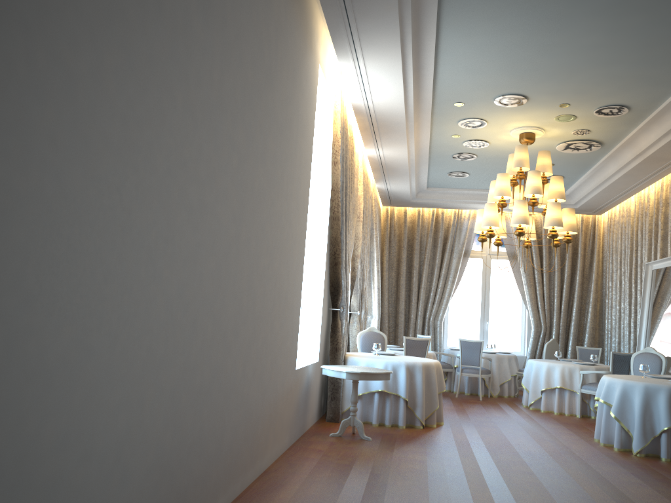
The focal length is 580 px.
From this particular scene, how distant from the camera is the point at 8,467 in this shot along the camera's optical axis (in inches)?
70.1

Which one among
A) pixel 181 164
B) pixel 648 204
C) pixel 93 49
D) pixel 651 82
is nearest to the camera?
pixel 93 49

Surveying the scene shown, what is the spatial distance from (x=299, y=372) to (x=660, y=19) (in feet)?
16.2

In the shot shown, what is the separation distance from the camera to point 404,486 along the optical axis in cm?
471

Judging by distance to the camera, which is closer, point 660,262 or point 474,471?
point 474,471

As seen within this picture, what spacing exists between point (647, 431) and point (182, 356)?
5.85 m

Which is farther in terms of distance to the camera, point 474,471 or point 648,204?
point 648,204

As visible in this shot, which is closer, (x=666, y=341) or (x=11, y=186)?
(x=11, y=186)

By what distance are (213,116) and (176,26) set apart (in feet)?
2.05

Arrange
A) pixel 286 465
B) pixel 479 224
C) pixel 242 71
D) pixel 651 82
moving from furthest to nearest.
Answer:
pixel 479 224, pixel 651 82, pixel 286 465, pixel 242 71

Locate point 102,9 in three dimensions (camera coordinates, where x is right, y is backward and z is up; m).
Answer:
(-0.86, -2.16, 0.90)

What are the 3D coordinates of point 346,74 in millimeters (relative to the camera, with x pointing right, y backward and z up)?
(122, -6581, 2000)

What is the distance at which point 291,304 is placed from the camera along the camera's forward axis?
220 inches

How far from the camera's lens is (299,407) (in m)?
6.23

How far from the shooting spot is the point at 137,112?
8.06 ft

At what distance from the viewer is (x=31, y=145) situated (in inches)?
71.2

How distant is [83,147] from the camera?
2.08 m

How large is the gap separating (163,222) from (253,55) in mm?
1765

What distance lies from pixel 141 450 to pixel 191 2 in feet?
7.19

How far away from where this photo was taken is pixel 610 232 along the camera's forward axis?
41.5 feet

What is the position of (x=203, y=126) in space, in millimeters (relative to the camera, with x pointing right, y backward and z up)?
(-722, -3178, 683)

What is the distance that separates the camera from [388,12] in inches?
205

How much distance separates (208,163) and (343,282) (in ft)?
15.3
